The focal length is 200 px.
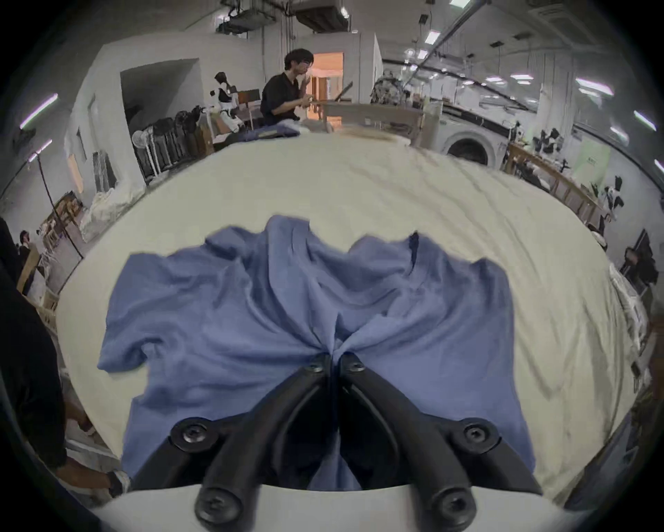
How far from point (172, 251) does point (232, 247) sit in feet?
0.411

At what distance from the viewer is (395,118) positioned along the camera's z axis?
45.86 inches

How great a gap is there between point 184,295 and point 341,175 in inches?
14.63

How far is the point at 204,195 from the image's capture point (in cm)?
34.2

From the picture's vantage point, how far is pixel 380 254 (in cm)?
21.6

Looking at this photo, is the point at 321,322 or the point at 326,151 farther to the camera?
the point at 326,151

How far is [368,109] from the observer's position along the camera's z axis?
114.2cm

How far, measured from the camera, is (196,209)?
0.307 meters

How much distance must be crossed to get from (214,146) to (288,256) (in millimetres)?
3832

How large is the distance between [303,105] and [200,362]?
1.672m

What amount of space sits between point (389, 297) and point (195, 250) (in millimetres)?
242

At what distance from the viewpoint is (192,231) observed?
0.857 feet

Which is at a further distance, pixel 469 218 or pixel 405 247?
pixel 469 218

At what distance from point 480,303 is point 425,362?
0.102 m

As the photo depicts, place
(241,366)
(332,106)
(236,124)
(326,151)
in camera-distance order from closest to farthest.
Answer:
(241,366)
(326,151)
(332,106)
(236,124)

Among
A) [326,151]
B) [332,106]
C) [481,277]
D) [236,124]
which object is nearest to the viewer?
[481,277]

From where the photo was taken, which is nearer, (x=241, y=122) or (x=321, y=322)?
(x=321, y=322)

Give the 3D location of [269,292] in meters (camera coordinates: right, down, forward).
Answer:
(-0.058, 0.024, 0.174)

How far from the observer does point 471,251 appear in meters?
0.253

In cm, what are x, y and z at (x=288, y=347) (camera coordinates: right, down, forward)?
(-3.5, 6.5, 14.6)

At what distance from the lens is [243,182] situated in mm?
374

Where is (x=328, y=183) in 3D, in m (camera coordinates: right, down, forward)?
(-0.007, -0.163, 0.365)

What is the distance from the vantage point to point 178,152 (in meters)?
2.960
